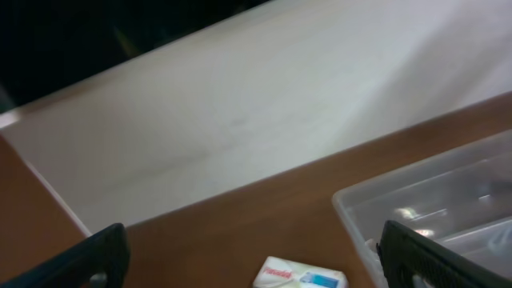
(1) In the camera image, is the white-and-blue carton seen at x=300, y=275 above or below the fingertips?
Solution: Below.
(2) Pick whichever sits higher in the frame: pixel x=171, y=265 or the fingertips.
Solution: The fingertips.
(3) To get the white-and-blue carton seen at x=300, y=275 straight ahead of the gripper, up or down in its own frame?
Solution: Down.
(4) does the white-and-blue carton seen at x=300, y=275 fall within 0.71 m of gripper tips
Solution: Yes.
